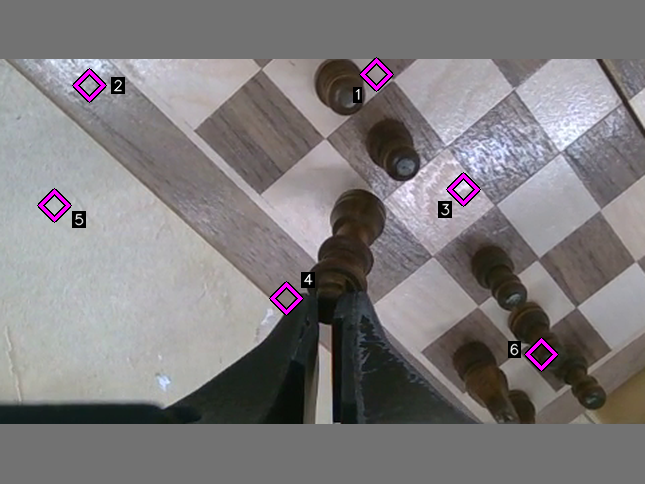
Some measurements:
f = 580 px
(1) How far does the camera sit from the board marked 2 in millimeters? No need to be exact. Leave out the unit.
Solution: 180
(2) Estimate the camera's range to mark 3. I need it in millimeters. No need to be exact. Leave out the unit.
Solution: 204
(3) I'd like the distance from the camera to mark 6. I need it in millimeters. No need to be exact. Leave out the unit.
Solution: 210
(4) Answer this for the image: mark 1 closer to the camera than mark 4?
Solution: Yes
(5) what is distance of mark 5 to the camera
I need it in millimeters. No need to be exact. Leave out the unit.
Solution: 220
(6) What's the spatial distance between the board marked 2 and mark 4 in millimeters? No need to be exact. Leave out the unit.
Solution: 98
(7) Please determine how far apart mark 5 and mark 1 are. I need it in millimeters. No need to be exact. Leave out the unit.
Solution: 129
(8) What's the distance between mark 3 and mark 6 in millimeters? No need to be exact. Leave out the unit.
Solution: 68
